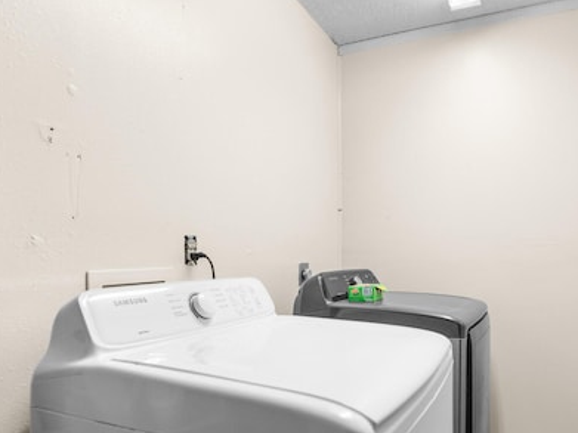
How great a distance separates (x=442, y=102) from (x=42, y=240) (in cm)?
202

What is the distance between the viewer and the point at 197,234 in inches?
58.2

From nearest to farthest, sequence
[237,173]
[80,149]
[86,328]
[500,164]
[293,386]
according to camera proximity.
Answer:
[293,386] → [86,328] → [80,149] → [237,173] → [500,164]

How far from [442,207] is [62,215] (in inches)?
70.9

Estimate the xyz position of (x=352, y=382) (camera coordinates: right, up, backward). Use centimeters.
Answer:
(10, -26, -62)

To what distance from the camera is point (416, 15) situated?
7.36ft

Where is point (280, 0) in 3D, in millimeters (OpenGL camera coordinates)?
(-23, 1009, -2081)

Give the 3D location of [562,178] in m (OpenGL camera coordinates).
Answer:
(1.39, 0.20, -1.95)

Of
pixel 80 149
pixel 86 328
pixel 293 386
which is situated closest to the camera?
pixel 293 386

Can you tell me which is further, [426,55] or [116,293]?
[426,55]

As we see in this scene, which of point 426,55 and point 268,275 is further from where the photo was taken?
point 426,55

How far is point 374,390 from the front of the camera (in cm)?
60

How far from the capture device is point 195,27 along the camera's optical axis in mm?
1555

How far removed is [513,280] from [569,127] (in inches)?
32.3

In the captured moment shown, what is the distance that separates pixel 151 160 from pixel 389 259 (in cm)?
150

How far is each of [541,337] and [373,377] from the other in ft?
5.74

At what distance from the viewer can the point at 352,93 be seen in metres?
2.59

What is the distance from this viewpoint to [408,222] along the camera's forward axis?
7.60 feet

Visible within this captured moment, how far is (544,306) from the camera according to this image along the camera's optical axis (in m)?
1.92

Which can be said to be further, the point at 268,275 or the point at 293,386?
the point at 268,275

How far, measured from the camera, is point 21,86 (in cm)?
104

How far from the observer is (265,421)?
577 mm

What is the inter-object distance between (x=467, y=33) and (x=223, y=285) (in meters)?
1.96
